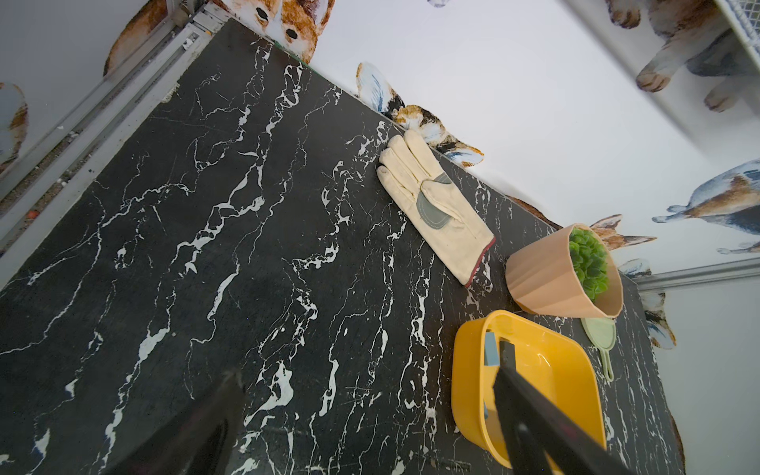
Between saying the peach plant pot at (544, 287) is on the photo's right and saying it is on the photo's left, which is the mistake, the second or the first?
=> The second
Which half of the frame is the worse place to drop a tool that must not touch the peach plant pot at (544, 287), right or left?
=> Right
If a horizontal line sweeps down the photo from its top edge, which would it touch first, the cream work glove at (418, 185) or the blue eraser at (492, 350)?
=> The cream work glove
